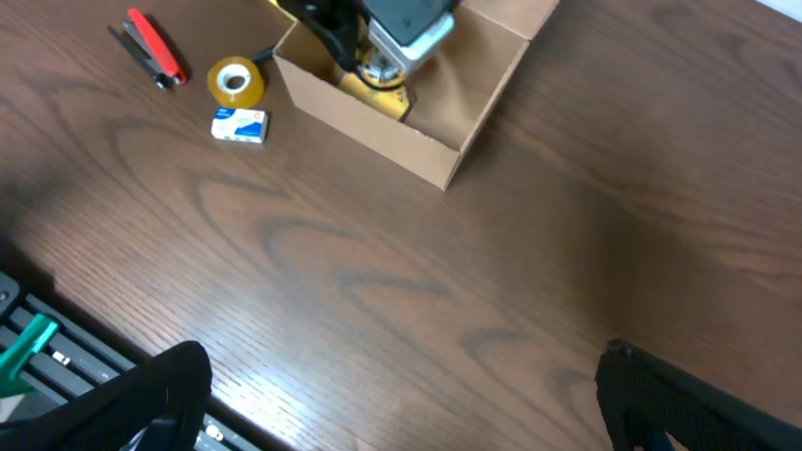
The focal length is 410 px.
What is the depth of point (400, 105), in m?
0.438
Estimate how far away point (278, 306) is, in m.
0.401
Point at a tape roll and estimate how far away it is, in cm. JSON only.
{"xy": [234, 82], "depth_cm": 44.6}
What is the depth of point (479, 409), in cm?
38.6
